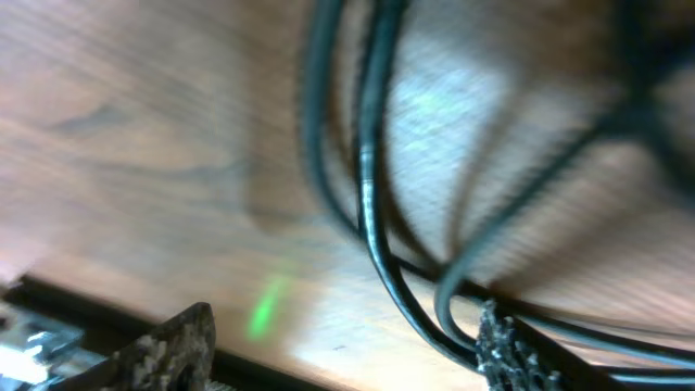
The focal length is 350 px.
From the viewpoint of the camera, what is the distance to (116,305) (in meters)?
0.23

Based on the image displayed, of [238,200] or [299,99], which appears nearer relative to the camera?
[299,99]

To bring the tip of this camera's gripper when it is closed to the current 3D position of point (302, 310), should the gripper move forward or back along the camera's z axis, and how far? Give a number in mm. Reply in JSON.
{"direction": "forward", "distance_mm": 48}

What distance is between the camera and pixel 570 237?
70mm

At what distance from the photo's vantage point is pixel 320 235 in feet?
0.32

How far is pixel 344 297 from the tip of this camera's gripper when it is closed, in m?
0.03

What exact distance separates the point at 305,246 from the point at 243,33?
0.204 ft

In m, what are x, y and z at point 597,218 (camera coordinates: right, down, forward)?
(0.046, 0.004, 0.065)

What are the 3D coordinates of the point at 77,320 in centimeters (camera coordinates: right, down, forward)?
(-16.8, 7.7, 21.7)

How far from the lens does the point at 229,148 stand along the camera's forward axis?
0.257 feet

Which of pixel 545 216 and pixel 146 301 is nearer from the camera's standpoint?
pixel 545 216

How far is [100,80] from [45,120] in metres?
0.03

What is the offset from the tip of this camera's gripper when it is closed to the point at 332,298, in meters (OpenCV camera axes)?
(-0.005, 0.002, 0.030)

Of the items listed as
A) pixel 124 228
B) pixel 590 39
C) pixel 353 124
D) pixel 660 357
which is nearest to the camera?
pixel 590 39

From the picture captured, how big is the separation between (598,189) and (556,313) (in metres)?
0.05

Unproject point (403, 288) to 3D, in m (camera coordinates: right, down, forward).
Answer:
(0.016, 0.027, 0.102)

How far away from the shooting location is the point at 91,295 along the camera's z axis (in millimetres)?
225

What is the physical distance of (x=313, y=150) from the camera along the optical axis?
72 millimetres

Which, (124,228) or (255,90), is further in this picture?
(124,228)

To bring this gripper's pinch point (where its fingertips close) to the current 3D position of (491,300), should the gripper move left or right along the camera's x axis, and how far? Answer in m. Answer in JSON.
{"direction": "right", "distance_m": 0.040}

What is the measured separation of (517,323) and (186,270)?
0.12 m

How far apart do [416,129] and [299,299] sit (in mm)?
95

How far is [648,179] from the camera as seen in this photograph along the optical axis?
2.20 inches

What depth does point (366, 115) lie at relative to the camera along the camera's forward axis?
0.06 metres

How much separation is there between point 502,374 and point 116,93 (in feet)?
0.35

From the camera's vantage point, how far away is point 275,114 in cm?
6.7

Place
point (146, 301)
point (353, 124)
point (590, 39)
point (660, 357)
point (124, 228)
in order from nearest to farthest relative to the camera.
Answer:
point (590, 39), point (353, 124), point (660, 357), point (124, 228), point (146, 301)
